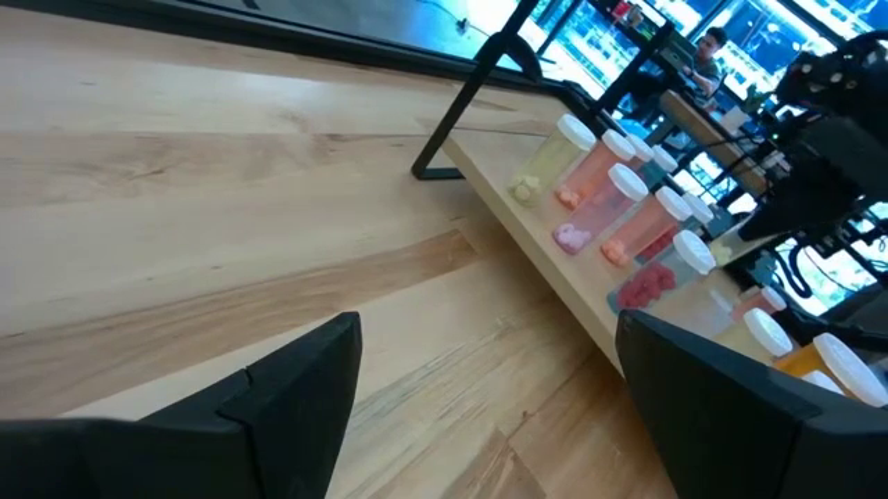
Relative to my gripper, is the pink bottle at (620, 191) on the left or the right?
Right.
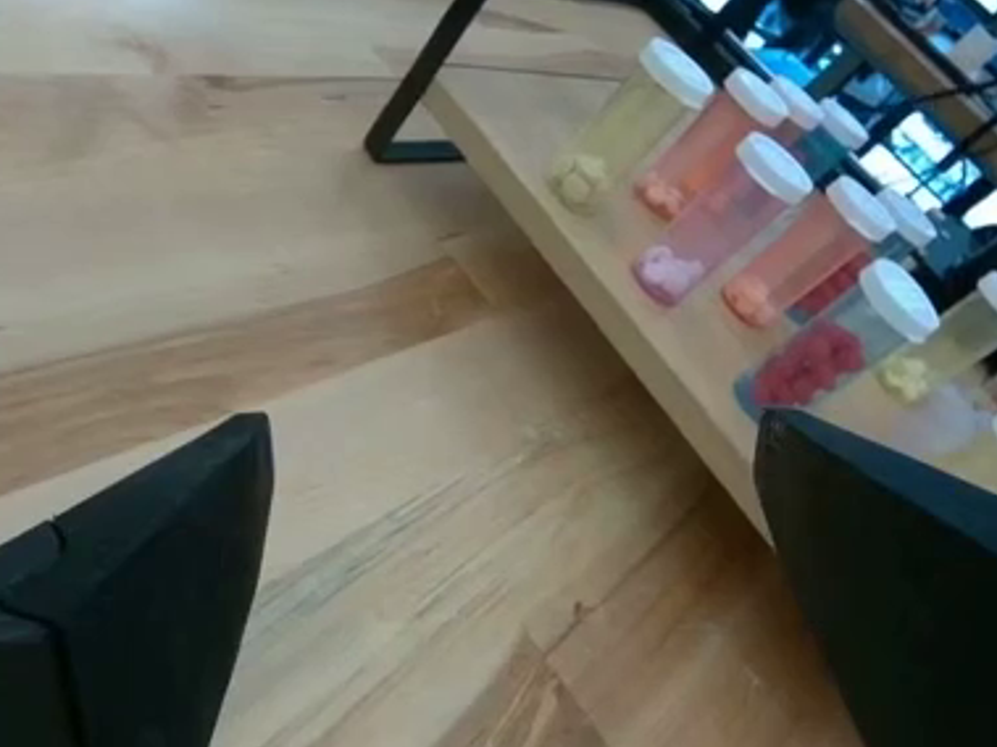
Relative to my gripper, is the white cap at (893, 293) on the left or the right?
Right.
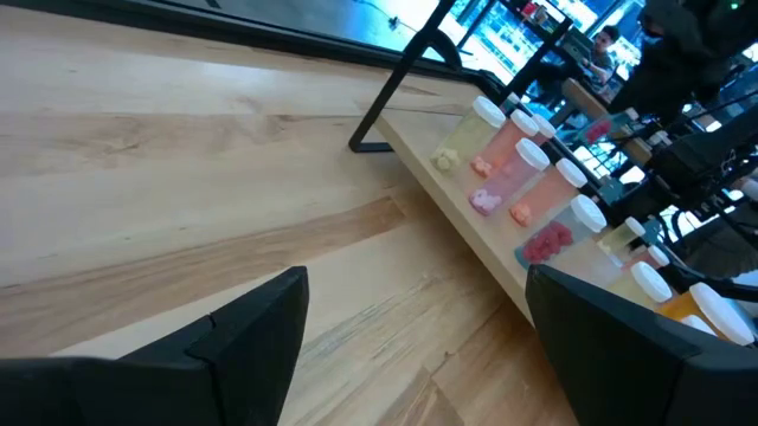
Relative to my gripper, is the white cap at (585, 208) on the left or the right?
Right.
